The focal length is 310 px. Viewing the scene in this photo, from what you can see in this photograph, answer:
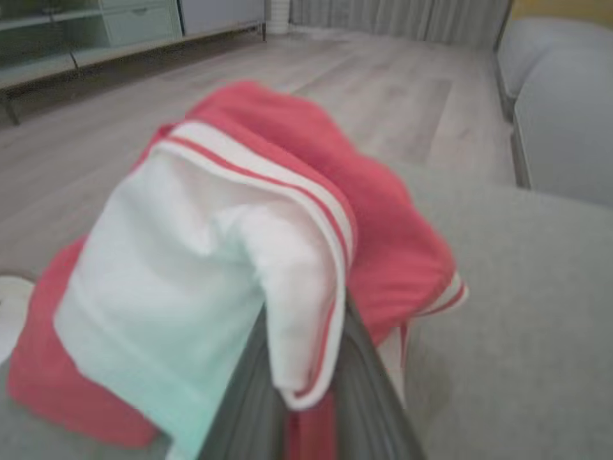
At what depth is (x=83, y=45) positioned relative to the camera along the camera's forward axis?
1.448 m

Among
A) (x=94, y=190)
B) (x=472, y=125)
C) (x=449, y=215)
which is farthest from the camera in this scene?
(x=472, y=125)

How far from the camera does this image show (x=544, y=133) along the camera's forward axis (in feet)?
2.544

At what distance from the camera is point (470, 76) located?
6.587 ft

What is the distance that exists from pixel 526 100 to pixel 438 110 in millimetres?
488

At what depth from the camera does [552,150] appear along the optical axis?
693 millimetres

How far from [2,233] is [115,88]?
3.572ft

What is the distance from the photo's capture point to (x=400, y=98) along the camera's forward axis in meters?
1.597

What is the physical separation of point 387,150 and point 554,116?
497mm

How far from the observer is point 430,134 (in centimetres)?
127.3

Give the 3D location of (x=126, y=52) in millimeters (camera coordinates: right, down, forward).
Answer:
(-847, -836, 1473)

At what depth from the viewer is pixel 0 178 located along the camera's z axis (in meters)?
0.910

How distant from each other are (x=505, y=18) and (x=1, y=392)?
359.8cm

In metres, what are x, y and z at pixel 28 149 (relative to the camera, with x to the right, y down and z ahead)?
(-0.955, -0.279, 1.054)

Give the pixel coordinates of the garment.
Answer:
[205,256]

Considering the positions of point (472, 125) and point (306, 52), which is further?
point (306, 52)

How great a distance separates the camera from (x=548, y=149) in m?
0.713

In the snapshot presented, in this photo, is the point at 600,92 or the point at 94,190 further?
the point at 94,190
